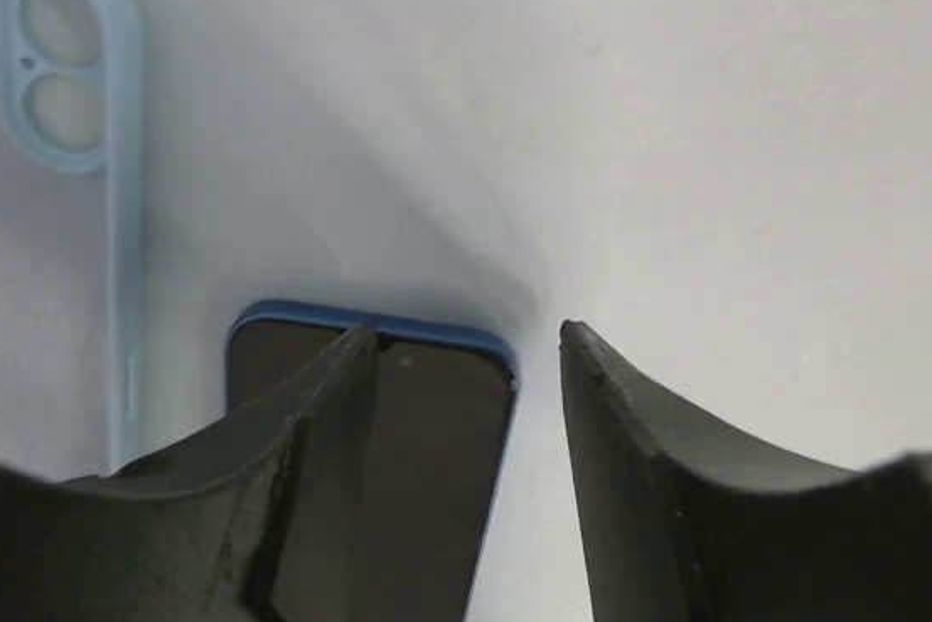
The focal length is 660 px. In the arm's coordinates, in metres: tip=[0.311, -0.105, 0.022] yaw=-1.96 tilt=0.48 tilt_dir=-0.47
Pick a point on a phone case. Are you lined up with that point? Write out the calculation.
Phone case: at (39, 209)
Spot straight below the gripper: (471, 315)
Gap right in the picture ≈ -0.095 m
Gap up in the picture ≈ 0.030 m
Picture right, in the arm's axes = (cos(yaw), sin(yaw)) = (cos(-1.96), sin(-1.96)) = (-0.379, -0.925)
Picture up, in the arm's axes = (-sin(yaw), cos(yaw)) = (0.925, -0.379)
Move = gap right × picture right + gap up × picture up = -0.095 × (-0.379, -0.925) + 0.030 × (0.925, -0.379) = (0.064, 0.077) m
New position = tip + move = (0.311, -0.105) + (0.064, 0.077) = (0.375, -0.028) m
Length of the move = √(0.064² + 0.077²) = 0.100 m
Lined up (within 0.02 m)? 0.100 ≥ 0.02, so no
